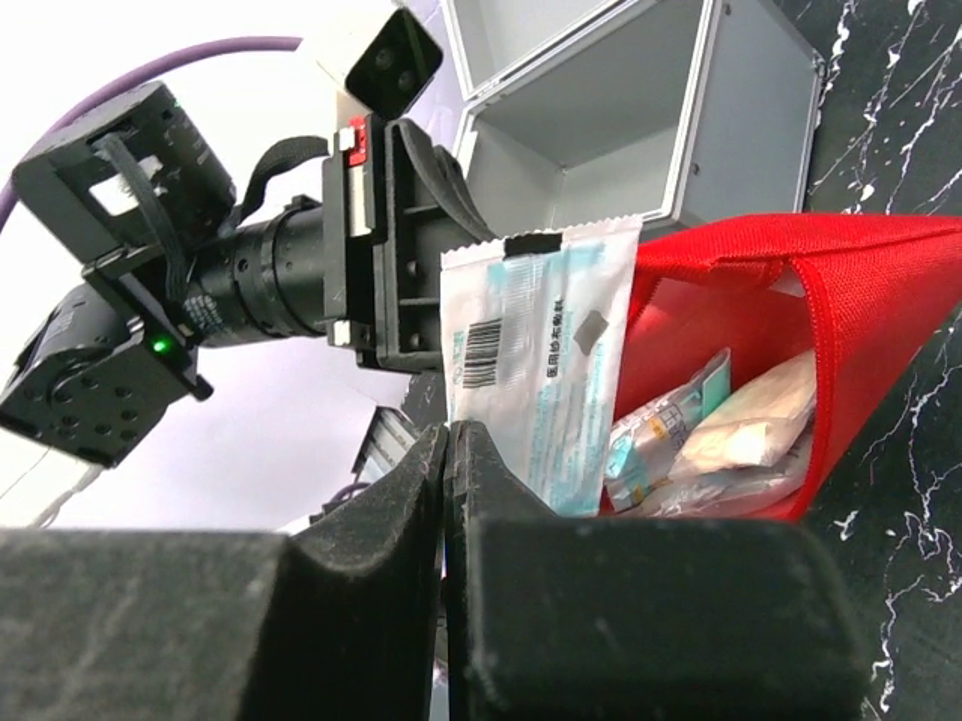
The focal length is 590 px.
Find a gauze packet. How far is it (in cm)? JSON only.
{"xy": [535, 301], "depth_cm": 14.1}
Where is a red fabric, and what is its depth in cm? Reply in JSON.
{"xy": [880, 277], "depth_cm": 17.5}
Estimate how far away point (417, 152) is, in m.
0.233
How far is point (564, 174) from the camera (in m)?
0.566
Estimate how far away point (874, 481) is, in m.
0.289
